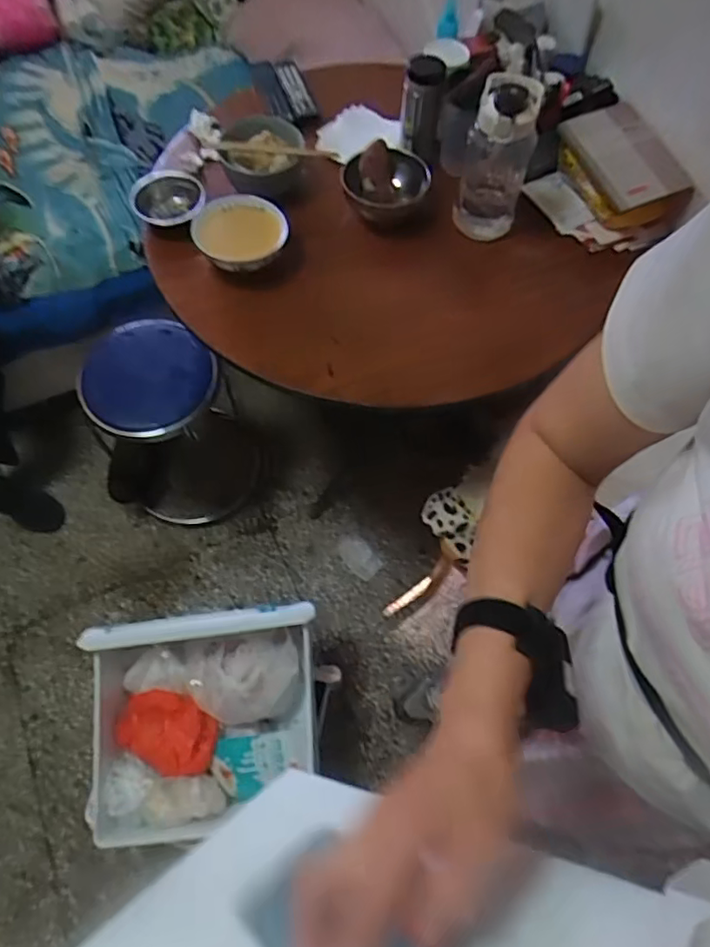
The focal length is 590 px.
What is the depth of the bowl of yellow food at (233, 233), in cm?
96.5
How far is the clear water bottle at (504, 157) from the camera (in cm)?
94.4
